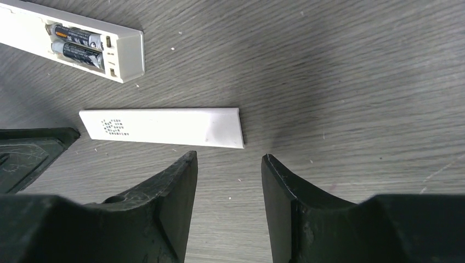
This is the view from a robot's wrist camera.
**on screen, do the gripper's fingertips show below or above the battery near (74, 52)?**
below

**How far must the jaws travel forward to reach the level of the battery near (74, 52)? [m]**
0.053 m

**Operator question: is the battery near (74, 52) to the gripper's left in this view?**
yes

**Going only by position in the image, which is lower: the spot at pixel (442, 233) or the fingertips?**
the spot at pixel (442, 233)

